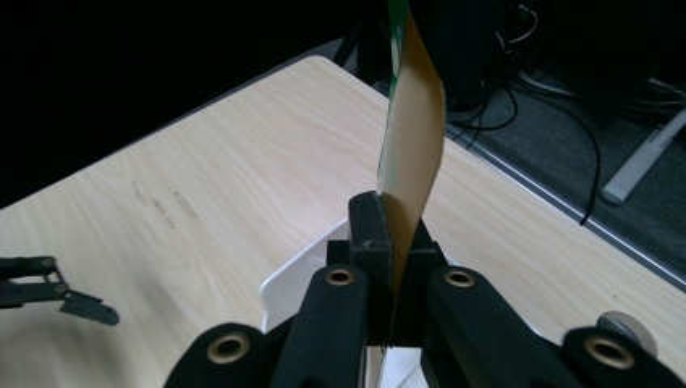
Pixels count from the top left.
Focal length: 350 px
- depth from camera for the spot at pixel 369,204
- 0.11 m from the camera.
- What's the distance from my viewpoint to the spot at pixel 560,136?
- Close to 1.36 m.
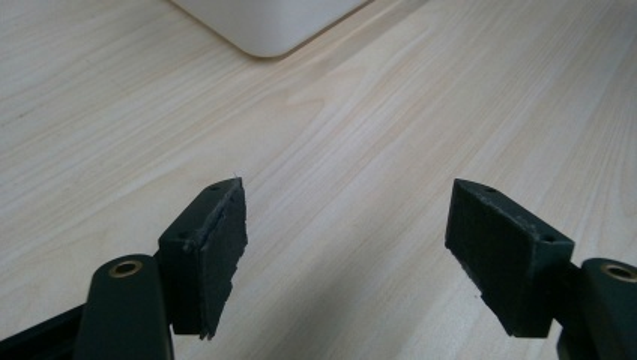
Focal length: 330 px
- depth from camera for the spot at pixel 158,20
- 0.23 m from the camera.
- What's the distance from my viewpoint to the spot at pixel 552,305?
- Close to 0.07 m.
